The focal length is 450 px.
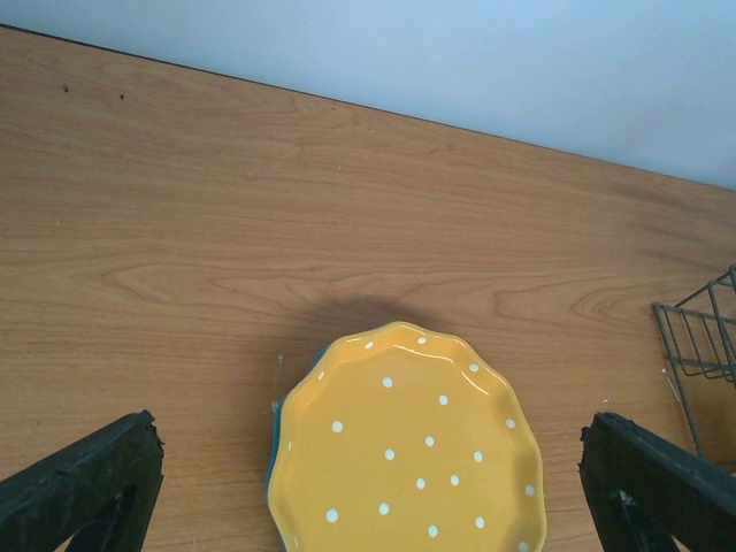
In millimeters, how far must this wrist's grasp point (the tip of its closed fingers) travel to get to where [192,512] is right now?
227

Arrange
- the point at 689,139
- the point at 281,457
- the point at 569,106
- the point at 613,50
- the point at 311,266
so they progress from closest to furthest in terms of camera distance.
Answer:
1. the point at 281,457
2. the point at 311,266
3. the point at 613,50
4. the point at 569,106
5. the point at 689,139

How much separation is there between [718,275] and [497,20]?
42.0 centimetres

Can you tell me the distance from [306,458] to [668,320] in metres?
0.42

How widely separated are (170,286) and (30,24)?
9.93 inches

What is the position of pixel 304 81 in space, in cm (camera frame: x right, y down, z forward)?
(-5.7, -18.6, 42.5)

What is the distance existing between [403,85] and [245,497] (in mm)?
376

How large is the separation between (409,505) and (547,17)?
15.60 inches

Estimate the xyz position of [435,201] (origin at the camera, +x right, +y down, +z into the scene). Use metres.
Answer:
(0.068, -0.072, 0.429)

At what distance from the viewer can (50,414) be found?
0.26m

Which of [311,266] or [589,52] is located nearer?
[311,266]

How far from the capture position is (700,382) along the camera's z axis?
0.46 m

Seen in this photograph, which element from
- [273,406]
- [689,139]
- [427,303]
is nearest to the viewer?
[273,406]

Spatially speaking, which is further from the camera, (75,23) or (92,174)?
(75,23)

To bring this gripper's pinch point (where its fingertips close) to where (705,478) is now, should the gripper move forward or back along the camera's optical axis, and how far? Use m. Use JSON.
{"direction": "back", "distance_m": 0.032}

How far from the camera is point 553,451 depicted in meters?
0.37

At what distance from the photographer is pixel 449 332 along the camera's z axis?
1.240ft

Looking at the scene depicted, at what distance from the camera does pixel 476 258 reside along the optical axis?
0.42 metres

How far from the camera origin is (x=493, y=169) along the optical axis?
1.558 ft

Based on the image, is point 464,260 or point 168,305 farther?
point 464,260

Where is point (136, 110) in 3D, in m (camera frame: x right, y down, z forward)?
(-0.182, -0.132, 0.355)

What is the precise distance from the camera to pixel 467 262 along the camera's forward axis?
413mm

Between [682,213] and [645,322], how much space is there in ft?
0.65

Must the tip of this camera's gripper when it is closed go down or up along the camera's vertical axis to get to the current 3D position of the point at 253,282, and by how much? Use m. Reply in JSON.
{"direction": "up", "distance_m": 0.031}

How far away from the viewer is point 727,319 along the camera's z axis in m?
0.51

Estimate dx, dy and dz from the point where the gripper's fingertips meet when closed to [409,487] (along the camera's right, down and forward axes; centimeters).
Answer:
(2.8, 10.1, 19.4)

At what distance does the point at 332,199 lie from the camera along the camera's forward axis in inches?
15.29
